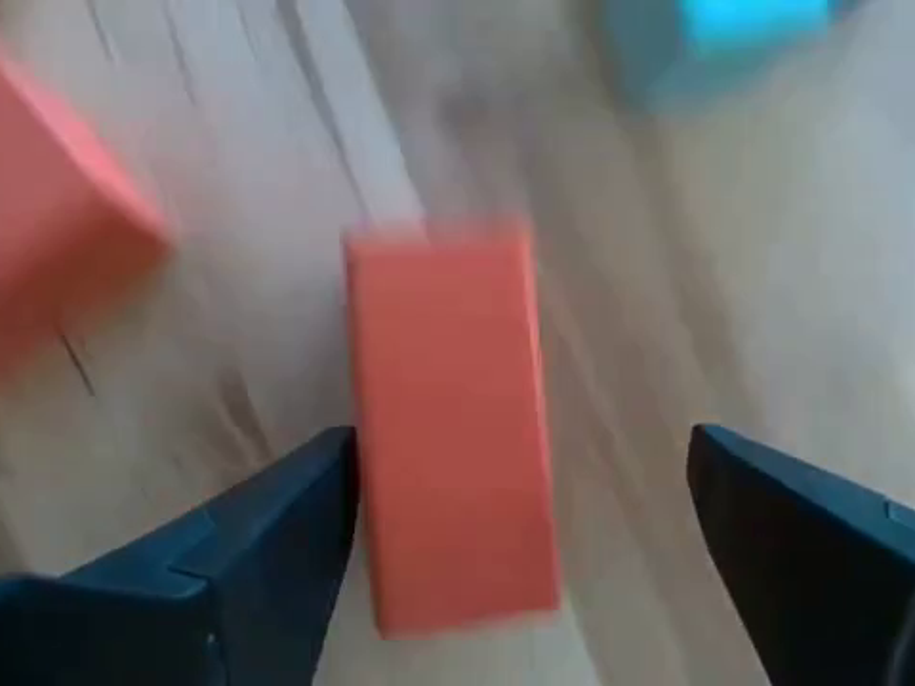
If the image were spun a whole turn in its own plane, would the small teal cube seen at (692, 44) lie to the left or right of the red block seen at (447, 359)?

right

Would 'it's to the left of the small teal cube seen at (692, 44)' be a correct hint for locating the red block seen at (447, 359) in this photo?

yes

